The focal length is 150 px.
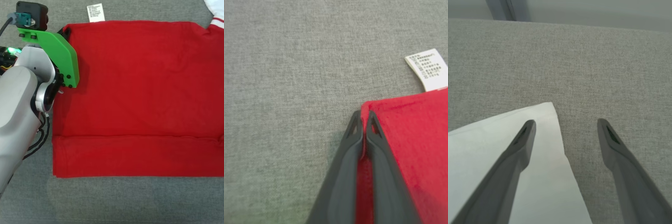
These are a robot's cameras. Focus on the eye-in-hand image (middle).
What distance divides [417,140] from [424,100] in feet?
0.091

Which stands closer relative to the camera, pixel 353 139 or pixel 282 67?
pixel 353 139

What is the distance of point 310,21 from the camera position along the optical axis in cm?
11.3

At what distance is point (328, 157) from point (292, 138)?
0.023 meters

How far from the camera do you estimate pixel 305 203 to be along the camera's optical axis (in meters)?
0.083

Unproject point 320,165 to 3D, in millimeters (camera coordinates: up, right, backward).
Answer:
(-30, -8, -87)

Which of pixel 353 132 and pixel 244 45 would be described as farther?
pixel 244 45

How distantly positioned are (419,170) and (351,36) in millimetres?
100

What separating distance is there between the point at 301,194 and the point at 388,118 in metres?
0.064

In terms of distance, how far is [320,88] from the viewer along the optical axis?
98mm

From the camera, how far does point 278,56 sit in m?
0.105

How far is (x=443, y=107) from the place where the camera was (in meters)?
0.091

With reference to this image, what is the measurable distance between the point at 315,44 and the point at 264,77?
0.040 metres

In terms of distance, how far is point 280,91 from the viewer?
99 millimetres

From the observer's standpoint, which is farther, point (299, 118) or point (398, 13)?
point (398, 13)

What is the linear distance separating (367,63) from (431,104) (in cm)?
5.1

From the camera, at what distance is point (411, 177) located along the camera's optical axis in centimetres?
8.1

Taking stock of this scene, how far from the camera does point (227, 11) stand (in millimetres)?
119

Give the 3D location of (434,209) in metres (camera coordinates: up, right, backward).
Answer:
(-0.054, 0.053, -0.076)

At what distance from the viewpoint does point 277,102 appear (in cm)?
9.7

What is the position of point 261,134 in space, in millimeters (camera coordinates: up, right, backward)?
(-13, -41, -93)
